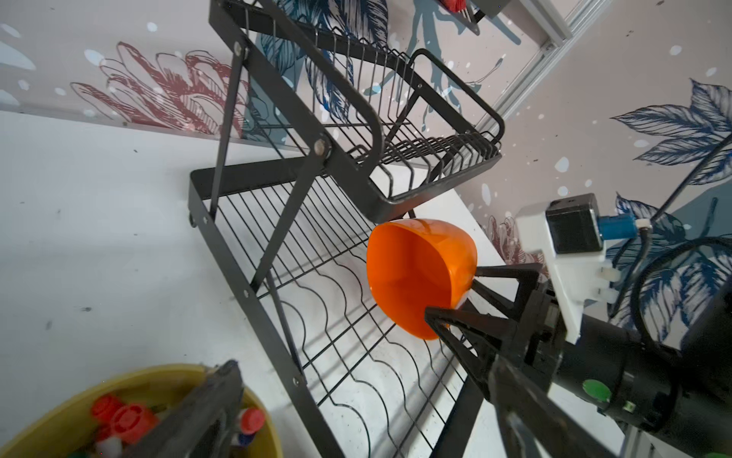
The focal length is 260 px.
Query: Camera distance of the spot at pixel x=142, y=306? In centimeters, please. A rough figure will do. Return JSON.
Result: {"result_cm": 27}
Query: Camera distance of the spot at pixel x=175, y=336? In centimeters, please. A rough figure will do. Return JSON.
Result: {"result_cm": 26}
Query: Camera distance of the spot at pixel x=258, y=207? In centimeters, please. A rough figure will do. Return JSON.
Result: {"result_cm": 38}
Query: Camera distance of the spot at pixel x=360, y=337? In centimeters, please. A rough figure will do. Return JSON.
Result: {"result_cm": 35}
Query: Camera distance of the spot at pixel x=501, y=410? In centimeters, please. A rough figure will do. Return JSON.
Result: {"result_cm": 9}
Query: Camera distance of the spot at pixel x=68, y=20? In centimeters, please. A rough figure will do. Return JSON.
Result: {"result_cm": 31}
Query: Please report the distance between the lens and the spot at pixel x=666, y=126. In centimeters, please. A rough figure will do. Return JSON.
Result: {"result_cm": 50}
